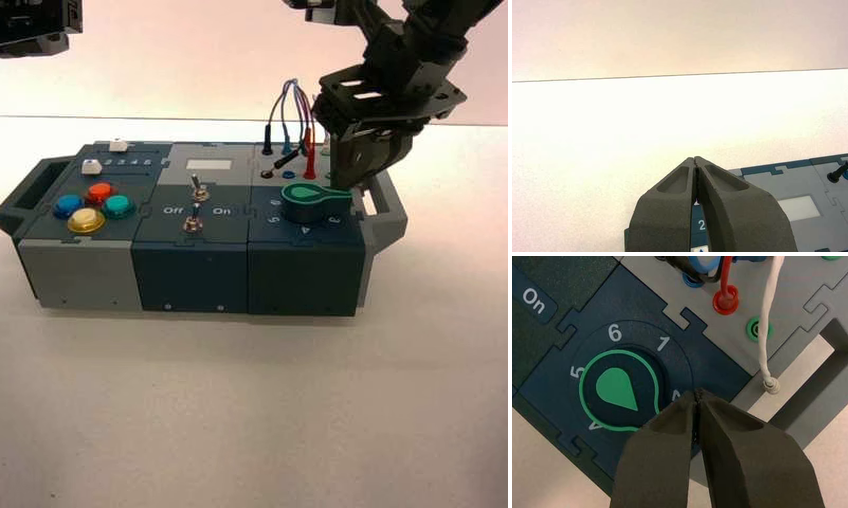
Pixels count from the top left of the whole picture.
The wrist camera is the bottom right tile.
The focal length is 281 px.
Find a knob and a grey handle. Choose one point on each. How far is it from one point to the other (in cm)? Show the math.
Knob: pixel (619, 390), depth ≈ 14.2 cm
Grey handle: pixel (830, 370), depth ≈ 15.8 cm
Gap across the image ≈ 11.6 cm
Depth gap = 15.8 − 14.2 = 1.6 cm
Straight-line distance = √(gap across the image² + depth gap²) = √(11.6² + 1.6²) = 11.7 cm
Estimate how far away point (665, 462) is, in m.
0.072
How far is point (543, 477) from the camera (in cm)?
26.4
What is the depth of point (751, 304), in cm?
15.1
